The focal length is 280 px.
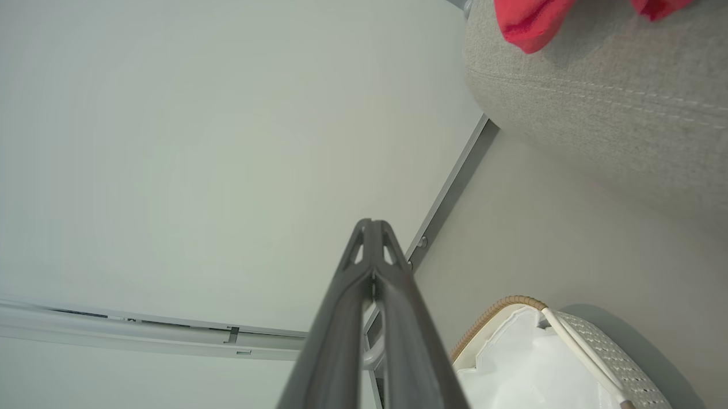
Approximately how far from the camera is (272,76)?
0.54 m

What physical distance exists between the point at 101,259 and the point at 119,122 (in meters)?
0.35

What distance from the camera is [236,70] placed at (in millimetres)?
518

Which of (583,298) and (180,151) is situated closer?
(583,298)

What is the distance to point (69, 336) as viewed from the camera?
2.019 ft

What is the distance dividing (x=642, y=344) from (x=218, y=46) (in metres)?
0.80

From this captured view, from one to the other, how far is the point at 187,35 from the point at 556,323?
2.289 feet

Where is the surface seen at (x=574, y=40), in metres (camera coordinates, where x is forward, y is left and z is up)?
(0.184, -0.142, 0.111)

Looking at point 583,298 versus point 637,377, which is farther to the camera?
point 583,298

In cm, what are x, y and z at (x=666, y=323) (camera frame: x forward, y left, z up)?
(33.7, -38.4, -15.1)

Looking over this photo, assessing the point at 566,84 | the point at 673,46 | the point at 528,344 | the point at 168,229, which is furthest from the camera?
the point at 168,229

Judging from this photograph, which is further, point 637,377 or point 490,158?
point 490,158

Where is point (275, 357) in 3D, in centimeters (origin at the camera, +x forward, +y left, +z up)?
(75.3, 23.8, -41.4)

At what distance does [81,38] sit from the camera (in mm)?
441

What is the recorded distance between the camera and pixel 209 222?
651 millimetres

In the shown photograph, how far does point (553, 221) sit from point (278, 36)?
2.001 ft

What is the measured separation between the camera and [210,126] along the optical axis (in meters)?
0.55

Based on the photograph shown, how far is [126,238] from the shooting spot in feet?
2.05

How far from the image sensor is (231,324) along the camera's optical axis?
815 millimetres

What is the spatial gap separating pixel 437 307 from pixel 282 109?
61.8 centimetres

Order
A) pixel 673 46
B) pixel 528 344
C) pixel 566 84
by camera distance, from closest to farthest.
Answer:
pixel 673 46 < pixel 566 84 < pixel 528 344

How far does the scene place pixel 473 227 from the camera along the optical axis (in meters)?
0.70

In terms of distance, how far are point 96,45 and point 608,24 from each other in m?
0.69
